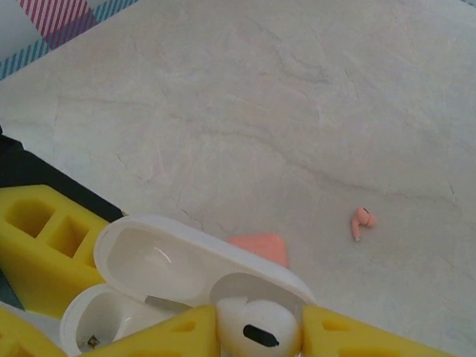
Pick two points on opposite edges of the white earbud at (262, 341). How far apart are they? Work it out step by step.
Actual size ≈ 1.7 cm
Edges: (232, 353), (299, 327)
Size in pixels = √((299 − 232)² + (353 − 327)²) = 72 px
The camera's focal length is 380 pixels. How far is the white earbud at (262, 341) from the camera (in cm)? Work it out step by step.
Distance = focal length × actual size / size in pixels = 380 × 1.7 / 72 = 9.0 cm
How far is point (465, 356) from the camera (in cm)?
30.8
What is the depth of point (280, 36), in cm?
50.7
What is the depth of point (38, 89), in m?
0.500
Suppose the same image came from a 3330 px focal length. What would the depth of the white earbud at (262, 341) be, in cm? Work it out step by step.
Distance = focal length × actual size / size in pixels = 3330 × 1.7 / 72 = 78.6 cm
